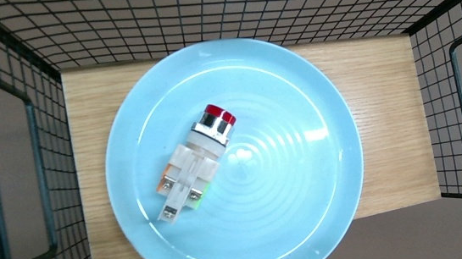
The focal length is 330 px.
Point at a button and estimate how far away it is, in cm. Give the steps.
Location: (197, 174)
Edges: (164, 220), (222, 108)
Apparent size = sqrt((222 - 164)^2 + (220 - 108)^2) = 126 px
Real size: about 8.2 cm
Depth = focal length * real size / apparent size = 330 * 8.2 / 126 = 21.5 cm
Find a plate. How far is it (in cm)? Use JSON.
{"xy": [281, 203], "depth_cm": 25.5}
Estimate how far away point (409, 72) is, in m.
0.293
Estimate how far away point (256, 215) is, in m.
0.250
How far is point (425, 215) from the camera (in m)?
0.472
